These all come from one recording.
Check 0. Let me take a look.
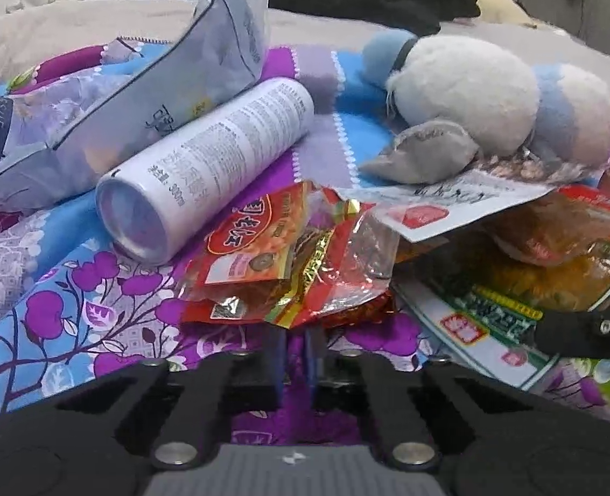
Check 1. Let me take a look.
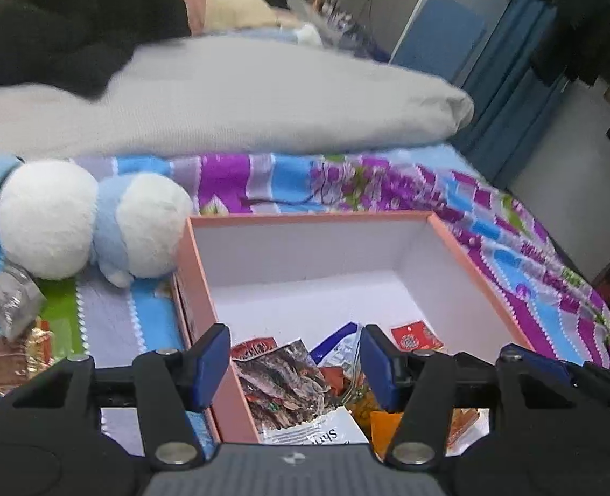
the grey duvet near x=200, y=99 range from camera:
63.9cm
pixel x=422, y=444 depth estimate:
6.4cm
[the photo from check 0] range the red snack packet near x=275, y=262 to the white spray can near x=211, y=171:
7.6cm
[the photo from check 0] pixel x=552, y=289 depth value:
18.8cm
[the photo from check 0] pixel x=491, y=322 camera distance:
18.8cm
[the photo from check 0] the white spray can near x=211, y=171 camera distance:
22.1cm
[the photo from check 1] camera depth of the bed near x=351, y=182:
65.8cm
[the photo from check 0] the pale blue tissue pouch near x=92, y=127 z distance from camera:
19.5cm
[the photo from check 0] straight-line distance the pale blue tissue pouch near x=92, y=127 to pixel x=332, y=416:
19.0cm
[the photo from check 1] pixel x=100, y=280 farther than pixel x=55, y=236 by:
7.2cm
